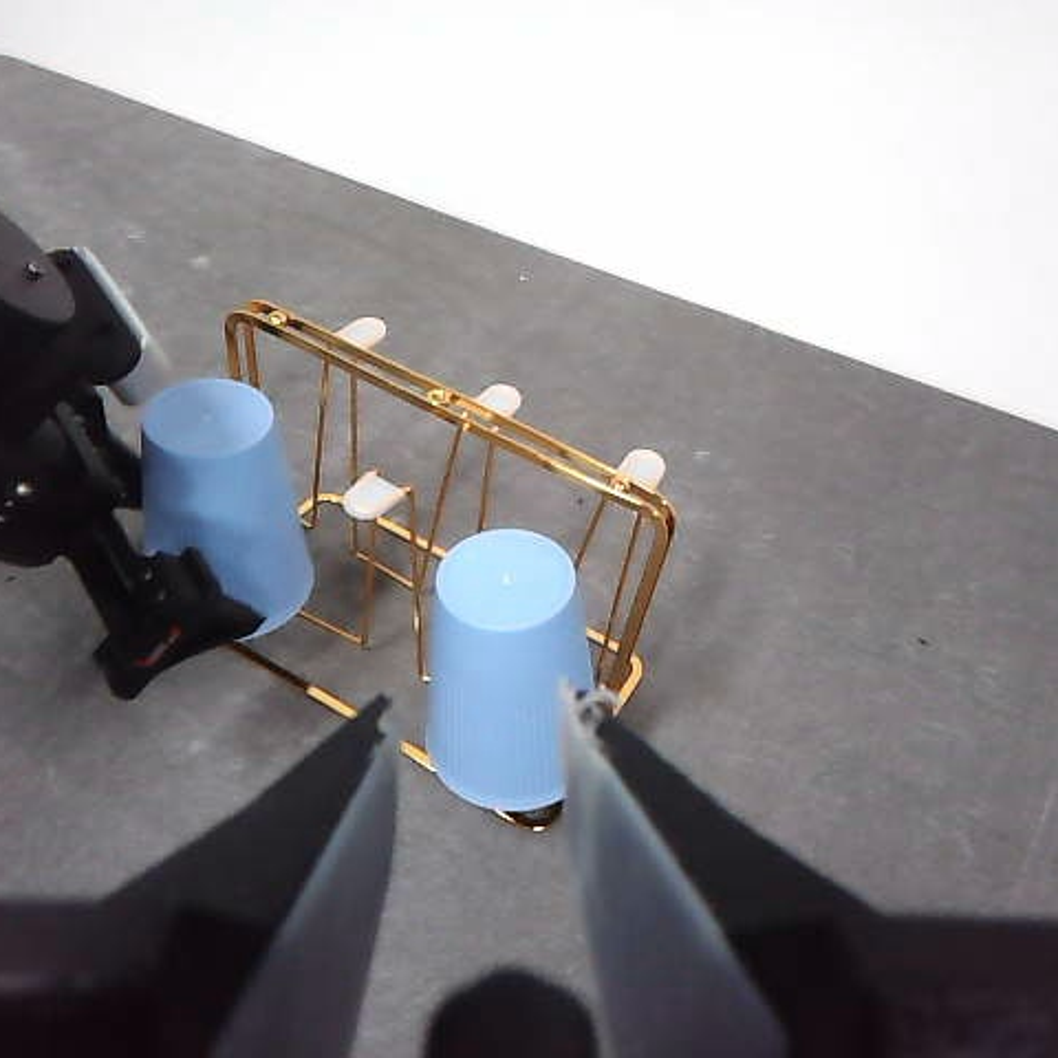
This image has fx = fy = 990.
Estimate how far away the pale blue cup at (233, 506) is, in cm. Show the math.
True span ≈ 6.3 cm
Edge pixels: (145, 528), (291, 492)
Apparent span = √((291 − 145)² + (528 − 492)²) = 150 px
Distance = focal length × true span / apparent span = 990 × 6.3 / 150 = 41.6 cm
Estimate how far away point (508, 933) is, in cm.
44.0
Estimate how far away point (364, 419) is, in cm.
67.2
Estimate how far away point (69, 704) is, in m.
0.488
